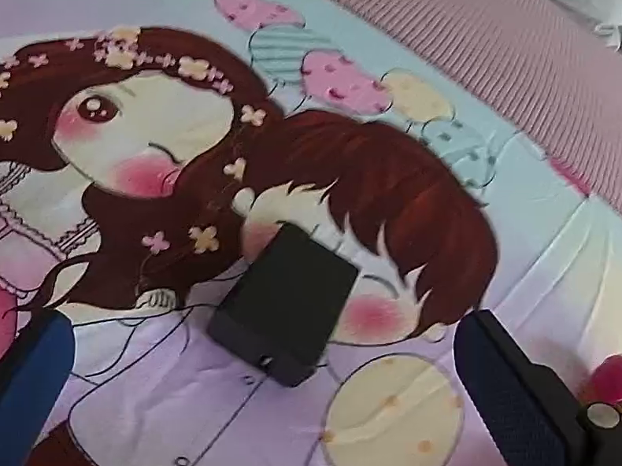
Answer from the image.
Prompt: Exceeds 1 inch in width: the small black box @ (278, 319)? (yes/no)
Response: yes

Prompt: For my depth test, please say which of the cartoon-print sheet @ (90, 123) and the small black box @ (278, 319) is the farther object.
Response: cartoon-print sheet

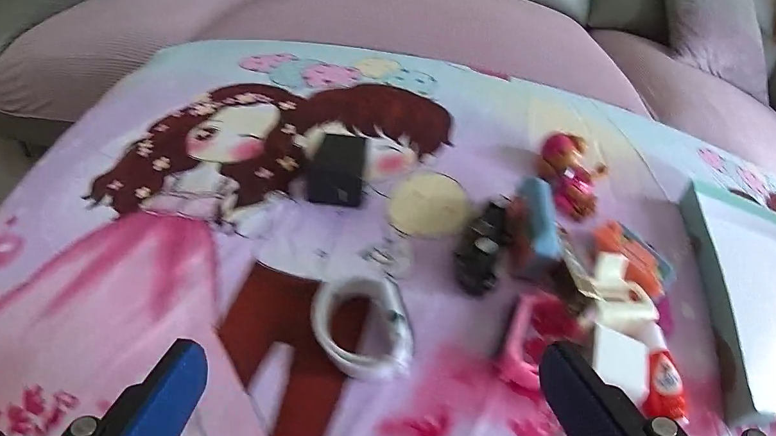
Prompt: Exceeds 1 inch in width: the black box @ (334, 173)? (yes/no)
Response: yes

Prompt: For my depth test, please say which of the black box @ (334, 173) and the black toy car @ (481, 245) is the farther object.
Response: black box

